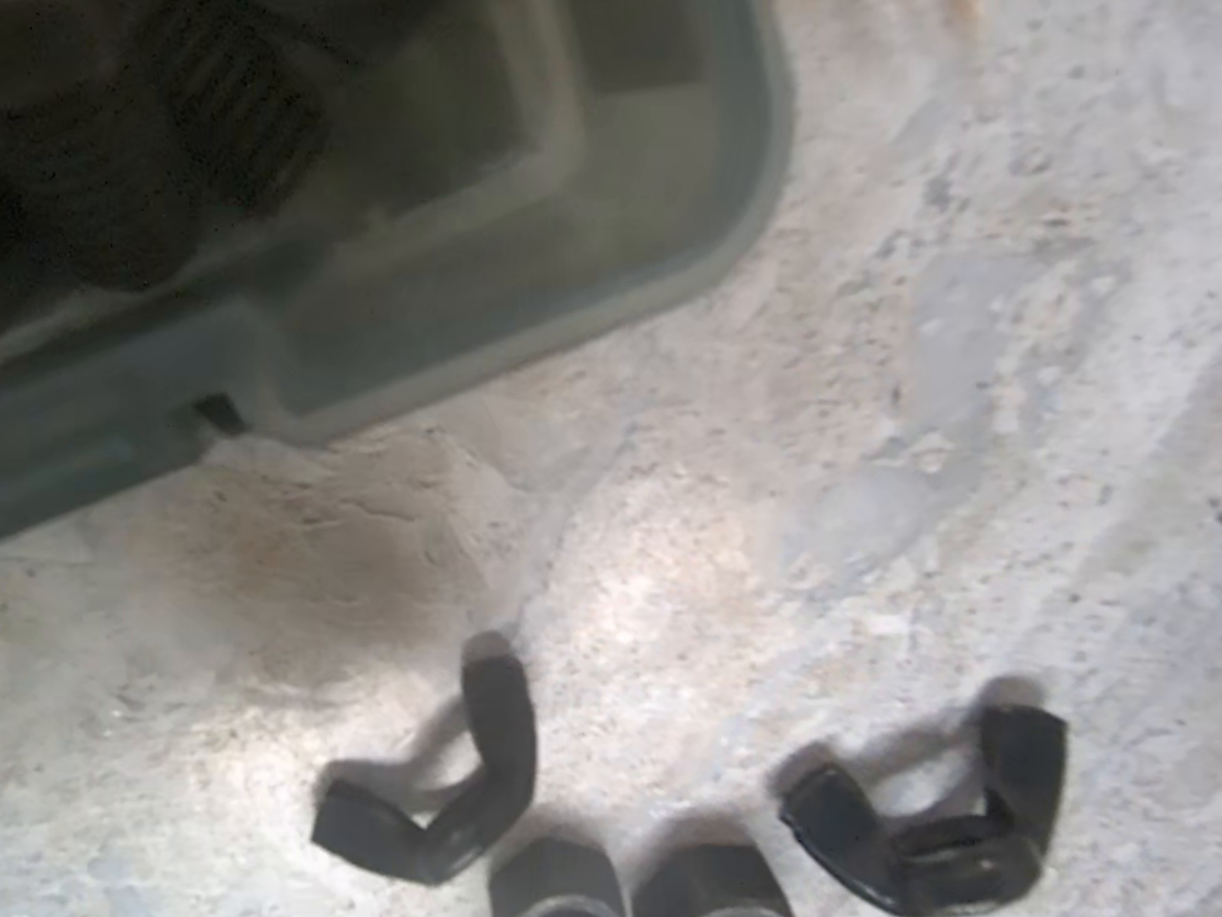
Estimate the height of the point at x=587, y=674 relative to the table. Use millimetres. Its height is 0 mm.
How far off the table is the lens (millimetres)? The camera is at 107 mm.
